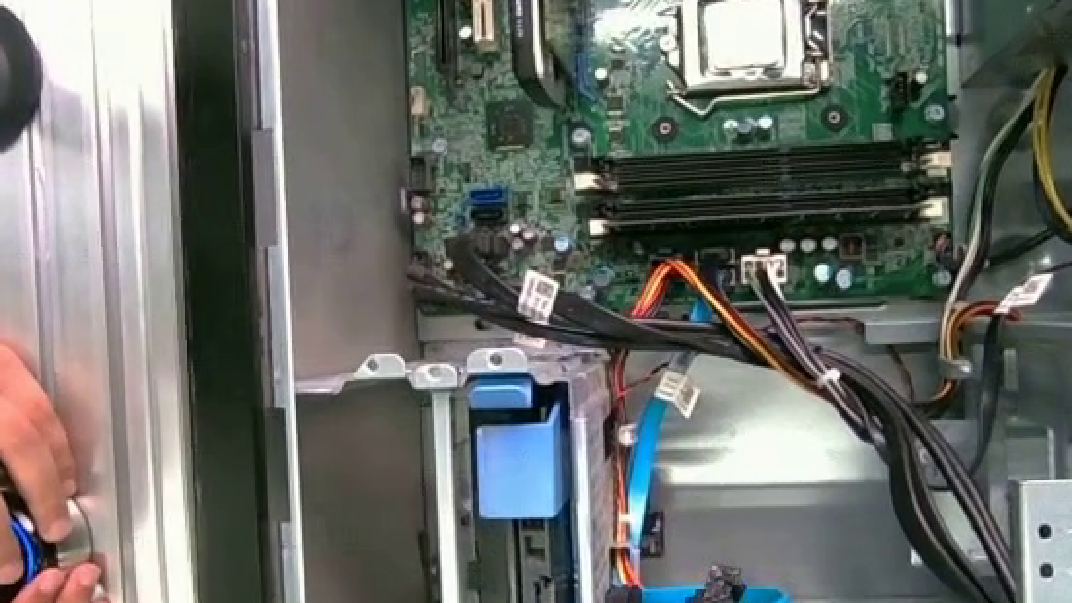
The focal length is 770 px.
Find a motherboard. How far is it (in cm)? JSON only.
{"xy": [676, 45], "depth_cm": 34.6}
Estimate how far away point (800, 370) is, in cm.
28.9
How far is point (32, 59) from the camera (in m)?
0.398
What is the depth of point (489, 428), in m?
0.214
